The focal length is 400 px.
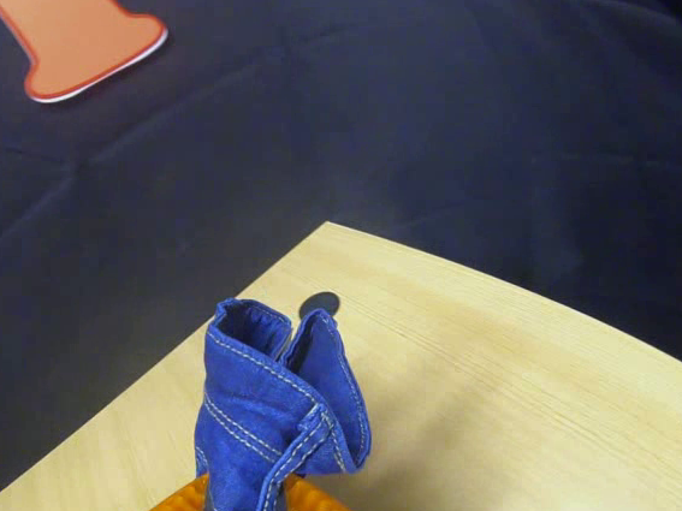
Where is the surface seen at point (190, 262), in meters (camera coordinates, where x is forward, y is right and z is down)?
(0.437, -0.178, 0.007)

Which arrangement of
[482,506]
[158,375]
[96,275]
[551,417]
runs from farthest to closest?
1. [158,375]
2. [96,275]
3. [551,417]
4. [482,506]

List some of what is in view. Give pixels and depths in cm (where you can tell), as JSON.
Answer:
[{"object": "worktop", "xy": [547, 439], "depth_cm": 22.8}, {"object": "jeans", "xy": [272, 400]}]

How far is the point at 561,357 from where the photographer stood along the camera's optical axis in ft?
0.926

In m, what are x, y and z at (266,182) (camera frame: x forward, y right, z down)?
(0.475, -0.089, -0.106)

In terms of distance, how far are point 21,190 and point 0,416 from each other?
1.082 feet

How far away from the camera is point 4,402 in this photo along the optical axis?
30.2 centimetres

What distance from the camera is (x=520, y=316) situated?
33.6cm

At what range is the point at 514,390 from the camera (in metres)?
0.275

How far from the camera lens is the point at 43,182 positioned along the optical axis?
0.966 ft

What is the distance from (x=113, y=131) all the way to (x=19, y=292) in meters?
0.220

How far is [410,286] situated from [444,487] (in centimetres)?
24.7

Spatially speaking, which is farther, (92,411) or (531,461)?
(92,411)

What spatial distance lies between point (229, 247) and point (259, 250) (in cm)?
4.8

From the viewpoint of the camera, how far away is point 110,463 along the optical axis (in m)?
0.319

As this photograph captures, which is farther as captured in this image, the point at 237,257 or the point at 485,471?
the point at 237,257

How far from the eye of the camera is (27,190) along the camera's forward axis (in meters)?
0.283

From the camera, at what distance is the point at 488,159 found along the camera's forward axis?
1.797ft
